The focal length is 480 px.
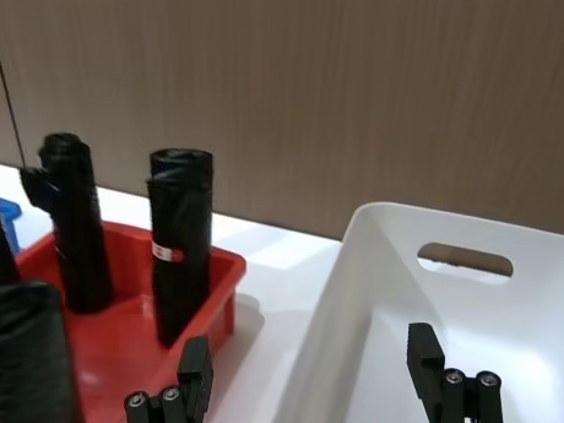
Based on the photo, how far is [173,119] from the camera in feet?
1.853

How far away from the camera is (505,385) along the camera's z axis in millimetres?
391

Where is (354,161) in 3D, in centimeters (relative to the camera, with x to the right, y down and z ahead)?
(7.8, -5.4, 51.4)

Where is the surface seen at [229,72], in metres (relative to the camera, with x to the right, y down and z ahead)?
(-0.055, -0.148, 0.512)

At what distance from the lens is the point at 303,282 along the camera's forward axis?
1.648 feet

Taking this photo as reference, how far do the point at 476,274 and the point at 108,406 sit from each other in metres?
0.378

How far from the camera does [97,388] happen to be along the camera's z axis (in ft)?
1.240

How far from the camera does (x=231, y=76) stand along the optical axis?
513 millimetres

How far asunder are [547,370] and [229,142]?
1.262ft

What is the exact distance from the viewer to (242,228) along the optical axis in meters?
0.586

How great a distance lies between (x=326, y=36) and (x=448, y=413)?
1.305ft

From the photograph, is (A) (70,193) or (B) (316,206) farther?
(B) (316,206)

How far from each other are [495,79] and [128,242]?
14.28 inches

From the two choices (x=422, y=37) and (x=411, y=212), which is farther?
(x=422, y=37)

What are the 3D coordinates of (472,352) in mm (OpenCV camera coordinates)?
(166, 123, 418)

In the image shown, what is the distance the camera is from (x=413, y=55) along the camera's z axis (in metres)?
0.441

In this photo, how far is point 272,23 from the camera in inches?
18.53

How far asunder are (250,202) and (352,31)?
0.236 metres

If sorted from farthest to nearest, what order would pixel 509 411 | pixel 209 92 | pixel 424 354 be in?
pixel 209 92 > pixel 509 411 > pixel 424 354

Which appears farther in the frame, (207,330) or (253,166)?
(253,166)

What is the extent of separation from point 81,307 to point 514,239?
1.230 ft

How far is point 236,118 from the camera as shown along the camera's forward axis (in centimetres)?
53.6

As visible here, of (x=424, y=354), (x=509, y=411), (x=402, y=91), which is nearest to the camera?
(x=424, y=354)
